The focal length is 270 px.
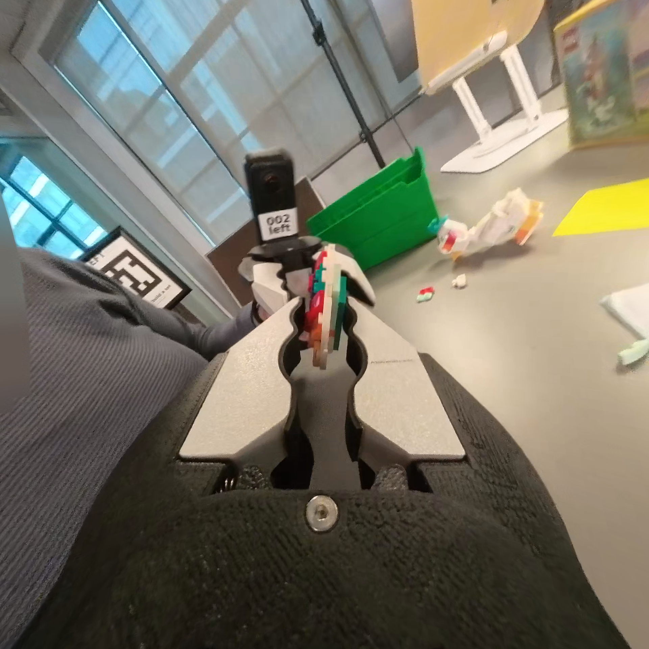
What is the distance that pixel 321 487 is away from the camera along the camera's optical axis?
0.222 metres

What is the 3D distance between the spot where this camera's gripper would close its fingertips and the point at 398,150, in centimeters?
297.9

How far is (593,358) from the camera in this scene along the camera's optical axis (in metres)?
0.175

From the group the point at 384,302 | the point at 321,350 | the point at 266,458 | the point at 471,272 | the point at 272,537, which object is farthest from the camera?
the point at 384,302

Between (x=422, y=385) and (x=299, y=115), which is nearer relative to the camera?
(x=422, y=385)

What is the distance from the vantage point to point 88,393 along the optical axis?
23.3 cm

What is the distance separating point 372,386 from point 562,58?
49.7 centimetres

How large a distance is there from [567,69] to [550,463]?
0.455 m

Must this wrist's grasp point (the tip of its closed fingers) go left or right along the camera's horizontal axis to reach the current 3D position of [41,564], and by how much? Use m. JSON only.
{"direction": "left", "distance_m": 0.174}

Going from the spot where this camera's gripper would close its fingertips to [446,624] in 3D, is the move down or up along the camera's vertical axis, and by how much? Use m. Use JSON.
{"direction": "down", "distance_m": 0.056}

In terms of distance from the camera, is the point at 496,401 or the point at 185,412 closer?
the point at 185,412

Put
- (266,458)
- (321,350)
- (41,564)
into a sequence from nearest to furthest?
(266,458) < (321,350) < (41,564)

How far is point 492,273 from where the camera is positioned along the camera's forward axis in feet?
0.949

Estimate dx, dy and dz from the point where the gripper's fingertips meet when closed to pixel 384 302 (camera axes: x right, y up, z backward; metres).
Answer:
(0.083, 0.016, -0.222)

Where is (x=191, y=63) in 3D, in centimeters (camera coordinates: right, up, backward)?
(-116.1, 227.0, -237.0)

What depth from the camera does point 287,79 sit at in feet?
7.810

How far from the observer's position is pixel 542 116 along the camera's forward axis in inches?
20.75

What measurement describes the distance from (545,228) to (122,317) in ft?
1.601

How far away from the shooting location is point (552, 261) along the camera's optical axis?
9.98 inches

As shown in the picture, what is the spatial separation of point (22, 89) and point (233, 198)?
1.823m

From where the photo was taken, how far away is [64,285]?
11.16 inches

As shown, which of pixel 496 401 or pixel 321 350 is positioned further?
pixel 496 401

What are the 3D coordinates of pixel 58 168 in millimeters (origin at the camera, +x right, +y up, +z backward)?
(-2520, 1474, -2578)

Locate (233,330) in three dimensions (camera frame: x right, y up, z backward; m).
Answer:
(-0.134, -0.009, -0.401)

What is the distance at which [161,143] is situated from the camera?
107.48 inches

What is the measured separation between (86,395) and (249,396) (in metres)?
0.239

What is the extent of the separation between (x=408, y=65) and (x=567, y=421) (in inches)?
62.76
